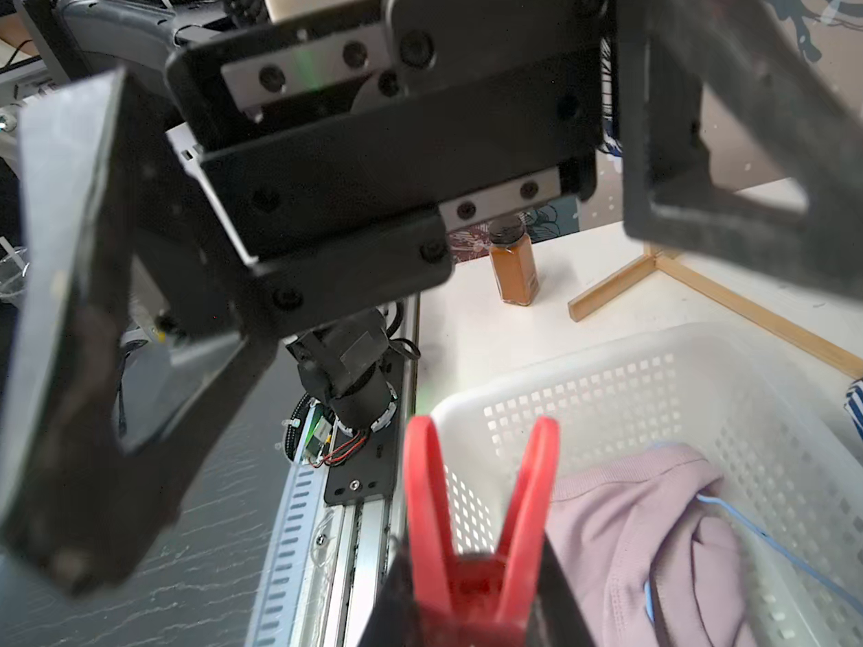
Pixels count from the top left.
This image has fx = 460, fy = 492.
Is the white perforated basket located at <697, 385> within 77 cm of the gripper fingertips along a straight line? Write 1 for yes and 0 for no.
1

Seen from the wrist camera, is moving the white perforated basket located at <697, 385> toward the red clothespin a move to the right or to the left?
Left

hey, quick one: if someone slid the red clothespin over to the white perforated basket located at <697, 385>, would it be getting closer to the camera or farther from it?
Farther

